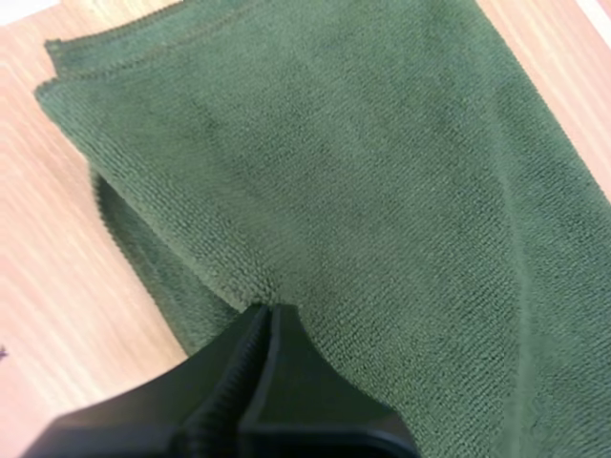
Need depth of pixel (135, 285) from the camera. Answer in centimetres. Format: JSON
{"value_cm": 14.9}
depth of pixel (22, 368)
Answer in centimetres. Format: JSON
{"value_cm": 13.8}
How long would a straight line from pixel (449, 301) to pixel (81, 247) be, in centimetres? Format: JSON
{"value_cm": 15.0}
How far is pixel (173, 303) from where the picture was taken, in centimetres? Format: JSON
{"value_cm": 13.8}
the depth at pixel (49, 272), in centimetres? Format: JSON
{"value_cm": 14.3}
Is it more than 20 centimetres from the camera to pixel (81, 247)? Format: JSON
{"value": false}
